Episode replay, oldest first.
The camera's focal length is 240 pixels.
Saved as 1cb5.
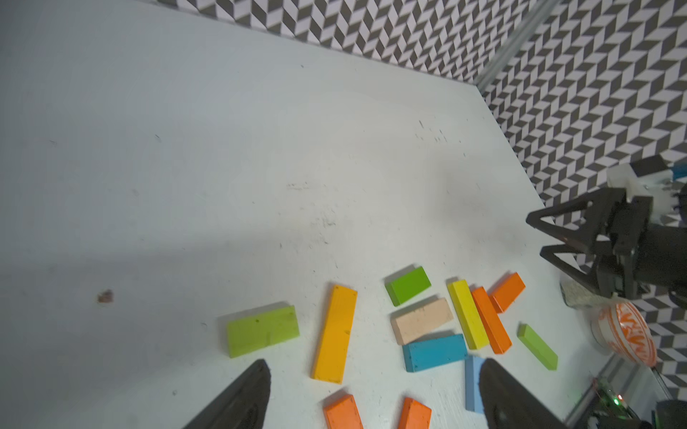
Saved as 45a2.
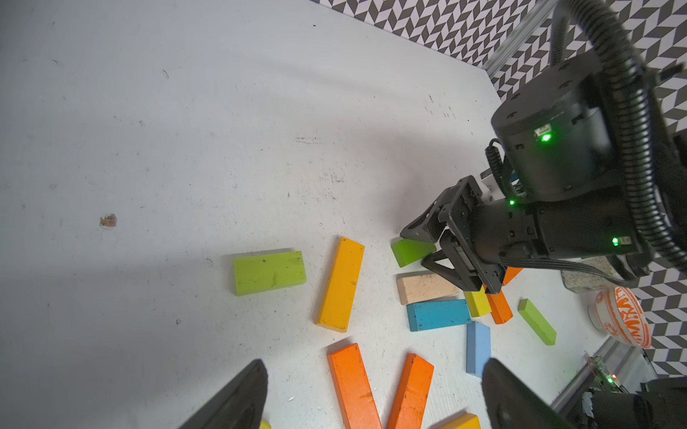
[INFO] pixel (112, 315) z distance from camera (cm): 17.3
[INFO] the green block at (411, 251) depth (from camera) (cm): 30.8
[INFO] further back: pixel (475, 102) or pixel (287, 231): pixel (475, 102)
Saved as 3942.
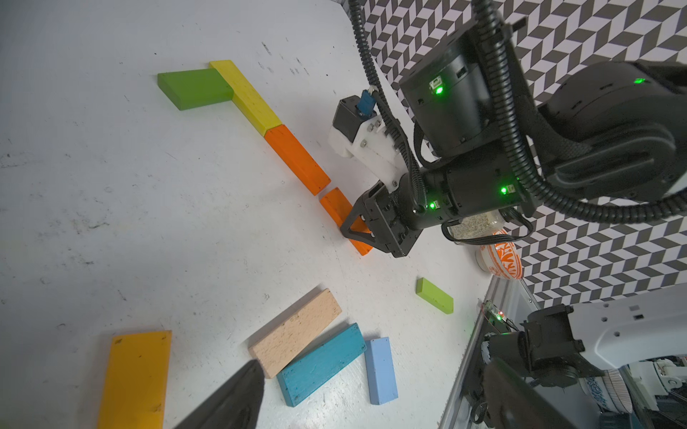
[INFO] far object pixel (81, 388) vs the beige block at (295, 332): beige block at (295, 332)
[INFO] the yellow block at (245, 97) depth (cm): 28.2
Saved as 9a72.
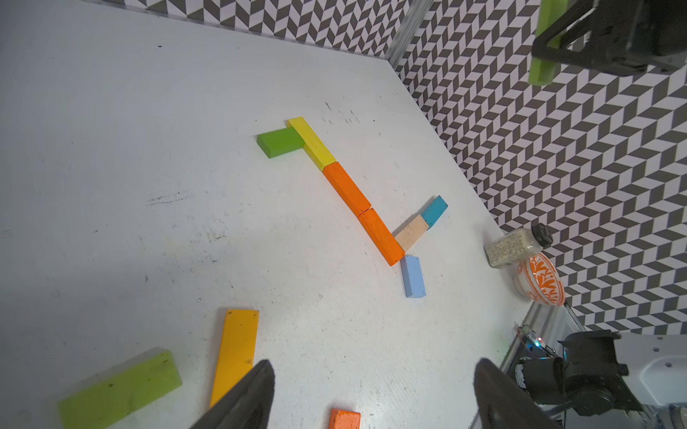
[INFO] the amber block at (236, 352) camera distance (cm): 22.1
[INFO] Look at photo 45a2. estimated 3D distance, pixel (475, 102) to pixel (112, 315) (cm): 73.6
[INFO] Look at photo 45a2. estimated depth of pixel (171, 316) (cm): 18.7
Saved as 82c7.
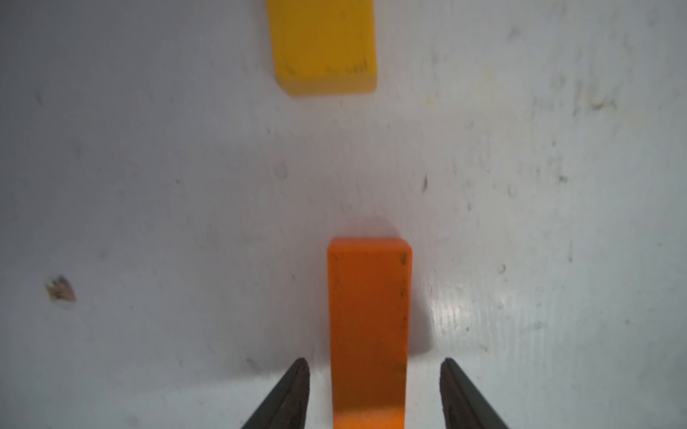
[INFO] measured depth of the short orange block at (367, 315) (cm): 8.0
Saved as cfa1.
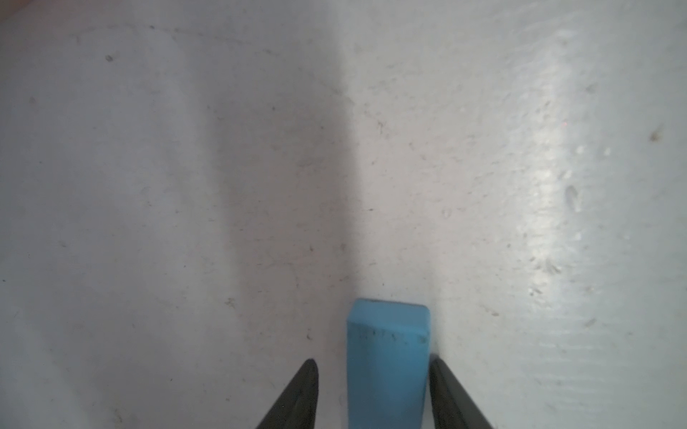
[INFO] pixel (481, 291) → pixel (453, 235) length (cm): 2.0
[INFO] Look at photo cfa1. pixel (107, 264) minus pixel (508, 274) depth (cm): 3.3
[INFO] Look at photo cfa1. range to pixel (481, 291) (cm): 7.8
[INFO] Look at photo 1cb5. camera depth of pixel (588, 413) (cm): 37.7
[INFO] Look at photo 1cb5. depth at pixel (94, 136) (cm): 24.4
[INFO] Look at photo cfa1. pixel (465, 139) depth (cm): 6.9
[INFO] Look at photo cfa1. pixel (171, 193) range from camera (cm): 9.3
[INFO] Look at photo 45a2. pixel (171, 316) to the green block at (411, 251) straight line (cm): 24.7
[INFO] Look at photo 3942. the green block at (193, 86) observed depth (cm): 24.7
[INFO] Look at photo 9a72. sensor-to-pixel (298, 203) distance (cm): 33.9
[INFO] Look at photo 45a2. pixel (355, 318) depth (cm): 25.6
